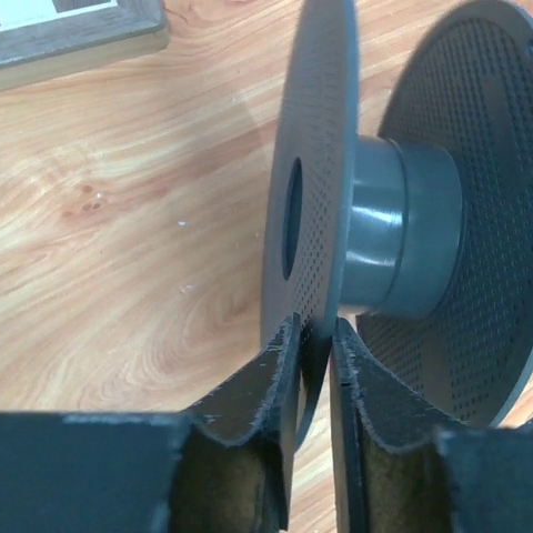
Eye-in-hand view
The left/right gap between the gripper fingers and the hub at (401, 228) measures 31 millimeters to the right.
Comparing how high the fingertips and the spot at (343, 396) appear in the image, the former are higher.
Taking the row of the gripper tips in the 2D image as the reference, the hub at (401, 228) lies above it.
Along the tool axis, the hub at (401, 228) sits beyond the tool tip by 42 millimeters.
